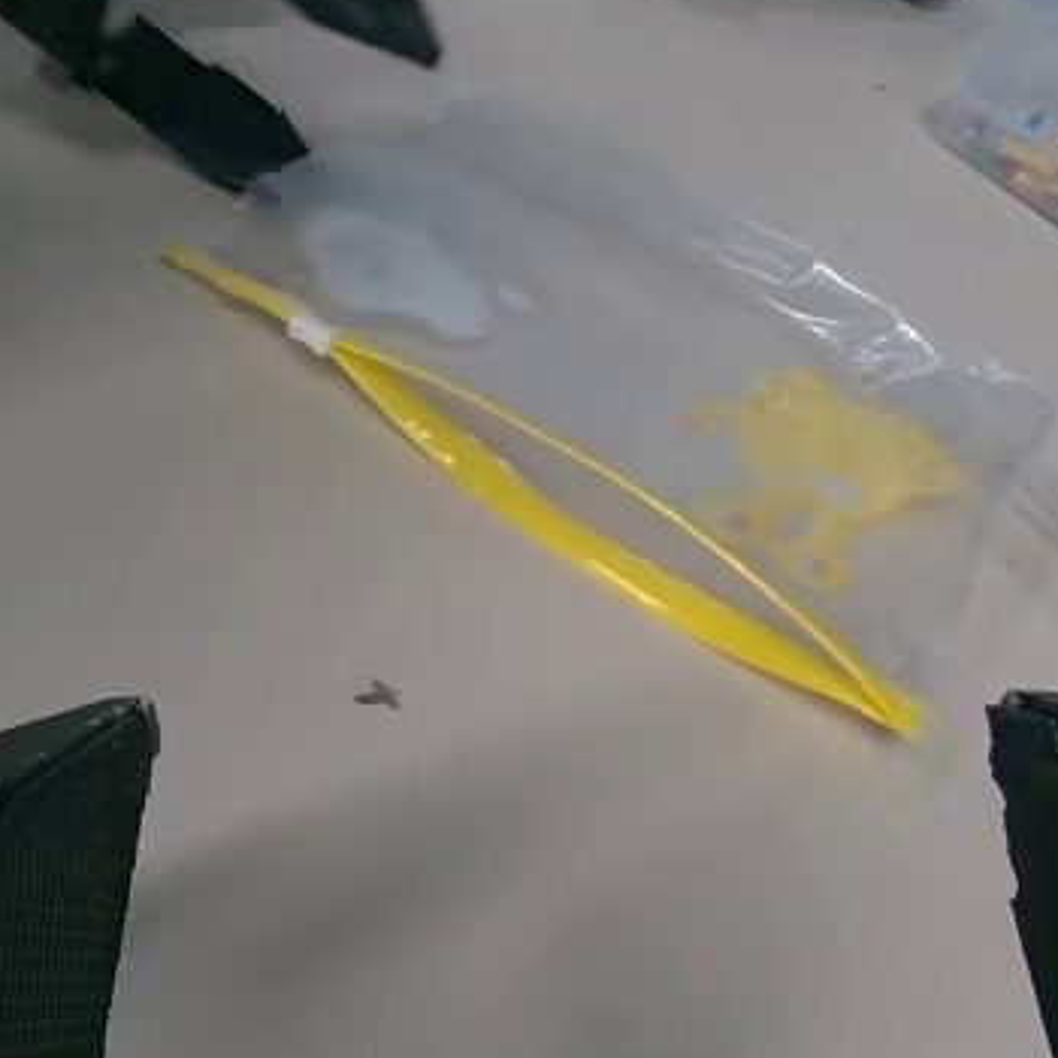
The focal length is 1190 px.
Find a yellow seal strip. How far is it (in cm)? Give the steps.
Location: (826, 669)
Edge pixels: (167, 253), (920, 718)
Size in the image = √((920 − 167)² + (718 − 253)²) = 885 px
Real size ≈ 21.9 cm
Distance from the camera = focal length × real size ÷ size in the image = 1190 × 21.9 ÷ 885 = 29.4 cm
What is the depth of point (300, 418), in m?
0.285
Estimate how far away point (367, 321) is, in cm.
31.2
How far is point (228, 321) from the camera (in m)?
0.298
